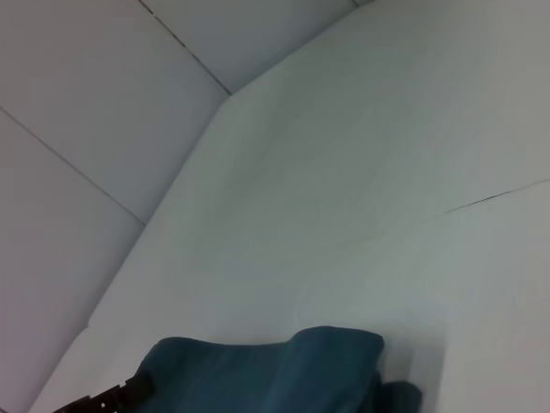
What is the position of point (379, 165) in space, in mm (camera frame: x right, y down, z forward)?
(105, -42, 576)

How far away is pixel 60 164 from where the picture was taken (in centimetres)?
98.8

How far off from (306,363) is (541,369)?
0.494 ft

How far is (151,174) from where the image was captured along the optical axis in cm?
110.3

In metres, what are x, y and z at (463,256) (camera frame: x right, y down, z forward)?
(0.134, 0.035, 0.402)

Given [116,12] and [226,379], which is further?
[116,12]

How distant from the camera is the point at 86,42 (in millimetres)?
1062

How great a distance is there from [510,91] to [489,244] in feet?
0.57

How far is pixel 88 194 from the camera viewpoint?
101.0 cm

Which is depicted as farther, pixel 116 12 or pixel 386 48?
pixel 116 12

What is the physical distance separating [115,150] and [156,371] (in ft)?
1.90

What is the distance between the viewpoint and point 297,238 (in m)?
0.60

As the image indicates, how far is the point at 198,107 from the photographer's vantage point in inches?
47.42

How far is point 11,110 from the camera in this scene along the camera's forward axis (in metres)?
0.95

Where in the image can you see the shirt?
(256, 383)

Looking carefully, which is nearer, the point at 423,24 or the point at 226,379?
the point at 226,379

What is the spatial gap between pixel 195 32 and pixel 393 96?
2.031ft

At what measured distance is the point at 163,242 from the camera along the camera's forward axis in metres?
0.92
